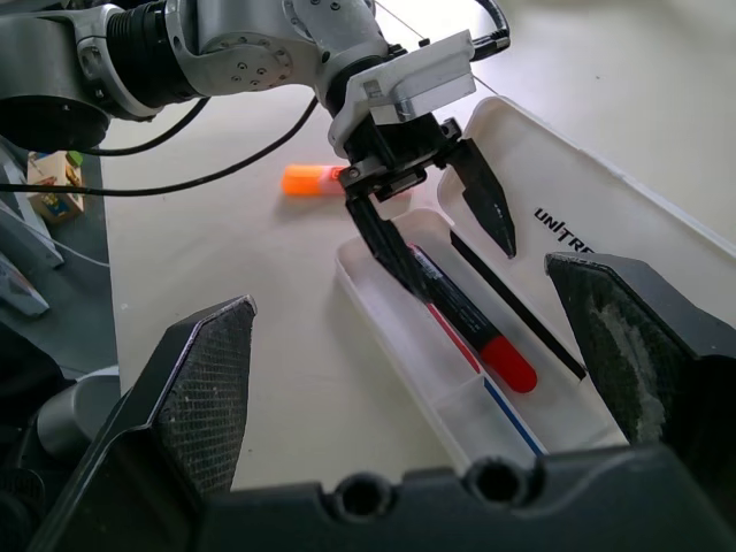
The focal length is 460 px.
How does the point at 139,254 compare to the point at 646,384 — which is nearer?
the point at 646,384

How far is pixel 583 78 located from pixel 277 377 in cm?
43.1

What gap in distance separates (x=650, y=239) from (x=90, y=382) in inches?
18.34

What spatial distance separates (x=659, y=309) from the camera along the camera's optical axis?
67 millimetres

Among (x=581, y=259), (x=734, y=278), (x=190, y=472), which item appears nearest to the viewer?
(x=190, y=472)

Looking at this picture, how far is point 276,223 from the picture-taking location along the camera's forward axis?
0.36 meters

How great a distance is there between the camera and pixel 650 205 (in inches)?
8.88

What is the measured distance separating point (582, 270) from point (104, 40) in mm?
278

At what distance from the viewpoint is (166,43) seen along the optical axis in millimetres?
247

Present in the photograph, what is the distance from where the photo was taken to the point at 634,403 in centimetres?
7.2

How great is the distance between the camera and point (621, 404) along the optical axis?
0.252ft

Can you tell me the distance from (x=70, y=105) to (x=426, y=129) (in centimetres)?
19.9

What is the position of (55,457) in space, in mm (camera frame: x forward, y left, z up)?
(389, 265, -158)

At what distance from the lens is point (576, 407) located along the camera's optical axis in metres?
0.25

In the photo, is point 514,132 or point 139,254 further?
point 139,254

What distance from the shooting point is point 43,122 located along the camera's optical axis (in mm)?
253

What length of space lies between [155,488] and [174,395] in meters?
0.01

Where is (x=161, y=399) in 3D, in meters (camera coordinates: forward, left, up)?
(0.063, 0.028, -0.017)

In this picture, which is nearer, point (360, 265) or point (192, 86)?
point (192, 86)

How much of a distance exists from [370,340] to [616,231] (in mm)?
153

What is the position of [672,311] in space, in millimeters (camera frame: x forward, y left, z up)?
(66, -46, -5)

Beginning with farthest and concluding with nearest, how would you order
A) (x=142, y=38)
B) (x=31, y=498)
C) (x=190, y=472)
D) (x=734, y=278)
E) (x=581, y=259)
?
(x=31, y=498), (x=142, y=38), (x=734, y=278), (x=581, y=259), (x=190, y=472)

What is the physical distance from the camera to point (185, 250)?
0.35 metres
